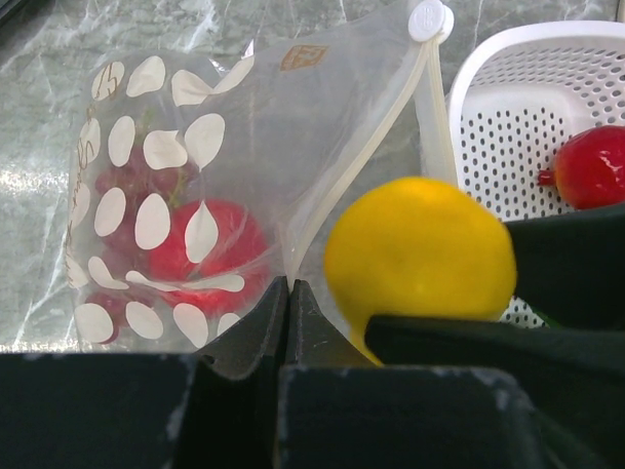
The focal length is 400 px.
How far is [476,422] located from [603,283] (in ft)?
0.547

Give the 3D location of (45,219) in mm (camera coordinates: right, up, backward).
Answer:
(-194, 11, -287)

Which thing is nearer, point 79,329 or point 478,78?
point 79,329

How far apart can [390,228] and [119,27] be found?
0.899 feet

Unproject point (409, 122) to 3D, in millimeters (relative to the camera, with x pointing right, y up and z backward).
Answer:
(88, 100, -363)

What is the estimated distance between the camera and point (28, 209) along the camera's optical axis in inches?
11.18

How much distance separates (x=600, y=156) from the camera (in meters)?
0.345

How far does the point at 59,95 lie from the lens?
28.7cm

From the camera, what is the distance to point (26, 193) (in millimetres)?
283

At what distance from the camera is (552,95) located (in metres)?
0.397

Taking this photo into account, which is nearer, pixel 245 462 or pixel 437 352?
pixel 245 462

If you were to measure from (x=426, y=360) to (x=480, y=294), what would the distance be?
0.116ft

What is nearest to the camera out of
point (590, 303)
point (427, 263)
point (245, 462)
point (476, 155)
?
point (245, 462)

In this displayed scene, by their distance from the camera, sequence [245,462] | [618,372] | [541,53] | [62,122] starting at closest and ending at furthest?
[245,462]
[618,372]
[62,122]
[541,53]

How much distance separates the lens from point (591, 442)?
0.096 m

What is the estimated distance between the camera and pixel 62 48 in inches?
11.25

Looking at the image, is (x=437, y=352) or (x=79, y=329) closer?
(x=437, y=352)

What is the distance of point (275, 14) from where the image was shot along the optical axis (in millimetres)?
327

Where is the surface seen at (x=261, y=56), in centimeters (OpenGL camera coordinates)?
(-4.0, 14.0, -31.7)

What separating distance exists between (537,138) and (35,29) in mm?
436

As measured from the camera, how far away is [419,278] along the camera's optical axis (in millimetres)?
135

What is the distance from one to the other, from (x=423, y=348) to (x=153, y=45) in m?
0.297

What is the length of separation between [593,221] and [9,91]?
356 millimetres
